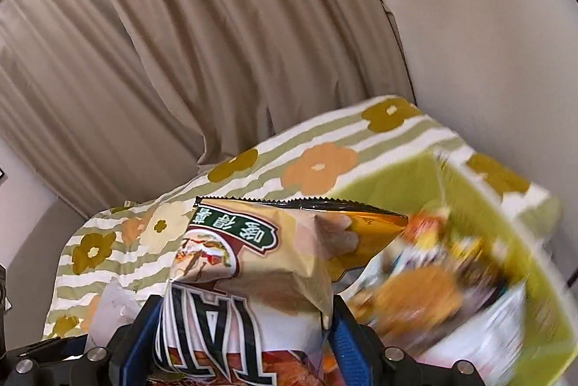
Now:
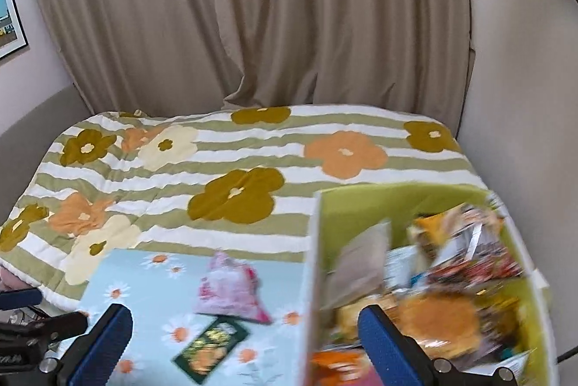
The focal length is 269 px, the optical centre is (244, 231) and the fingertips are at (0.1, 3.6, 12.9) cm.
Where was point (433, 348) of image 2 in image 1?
[414, 319]
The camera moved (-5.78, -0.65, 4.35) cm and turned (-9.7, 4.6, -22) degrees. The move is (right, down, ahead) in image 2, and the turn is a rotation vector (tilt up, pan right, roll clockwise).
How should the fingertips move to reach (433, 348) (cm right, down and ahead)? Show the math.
Same point in image 1: (414, 319)
Lens distortion: too large to triangulate
Estimated depth ≈ 16.0 cm
Right of the camera ≈ 15.1 cm
Down from the camera ≈ 9.3 cm
From the fingertips = (right, down, depth) - fingertips = (15.1, 9.3, 16.0) - (0.1, 3.6, 12.9) = (15.0, 5.7, 3.1) cm
Between the fingers? no
